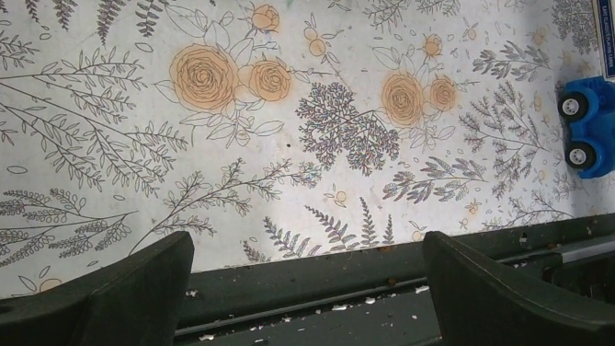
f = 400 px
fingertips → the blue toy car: 34.2cm
